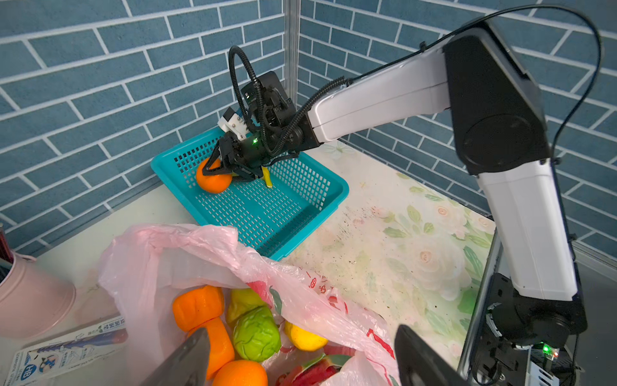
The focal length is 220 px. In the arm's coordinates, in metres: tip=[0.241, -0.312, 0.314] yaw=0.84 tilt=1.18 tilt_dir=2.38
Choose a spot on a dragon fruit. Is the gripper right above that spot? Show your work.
Dragon fruit: at (310, 371)
Spot straight below the gripper: below the picture
Offset right in the picture: about 0.034 m
Offset up in the picture: about 0.014 m
Picture right, in the arm's axes = (cos(yaw), sin(yaw)) = (cos(0.84), sin(0.84)) = (0.667, 0.745)
Picture up, in the arm's axes = (-sin(yaw), cos(yaw)) = (-0.745, 0.667)
Move = offset right * picture right + offset up * picture up = 0.034 * (0.667, 0.745) + 0.014 * (-0.745, 0.667) = (0.012, 0.035) m
New position = tip + move = (0.241, -0.312) + (0.012, 0.035) = (0.253, -0.277) m
Length of the move = sqrt(0.012^2 + 0.035^2) = 0.037 m
Lined up (within 0.02 m)? 0.037 >= 0.02, so no
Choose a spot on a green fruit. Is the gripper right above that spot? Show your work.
Green fruit: at (255, 334)
Spot straight below the gripper: below the picture
Offset right in the picture: about -0.042 m
Offset up in the picture: about 0.055 m
Picture right, in the arm's axes = (cos(yaw), sin(yaw)) = (cos(0.84), sin(0.84)) = (0.667, 0.745)
Picture up, in the arm's axes = (-sin(yaw), cos(yaw)) = (-0.745, 0.667)
Move = offset right * picture right + offset up * picture up = -0.042 * (0.667, 0.745) + 0.055 * (-0.745, 0.667) = (-0.069, 0.005) m
New position = tip + move = (0.241, -0.312) + (-0.069, 0.005) = (0.172, -0.307) m
Length of the move = sqrt((-0.069)^2 + 0.005^2) = 0.069 m
Lined up (within 0.02 m)? 0.069 >= 0.02, so no
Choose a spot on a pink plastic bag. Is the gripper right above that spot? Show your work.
Pink plastic bag: at (200, 247)
Spot straight below the gripper: below the picture
Offset right in the picture: about -0.092 m
Offset up in the picture: about 0.095 m
Picture right, in the arm's axes = (cos(yaw), sin(yaw)) = (cos(0.84), sin(0.84)) = (0.667, 0.745)
Picture up, in the arm's axes = (-sin(yaw), cos(yaw)) = (-0.745, 0.667)
Move = offset right * picture right + offset up * picture up = -0.092 * (0.667, 0.745) + 0.095 * (-0.745, 0.667) = (-0.132, -0.005) m
New position = tip + move = (0.241, -0.312) + (-0.132, -0.005) = (0.109, -0.317) m
Length of the move = sqrt((-0.132)^2 + (-0.005)^2) = 0.132 m
Lined up (within 0.02 m)? 0.132 >= 0.02, so no
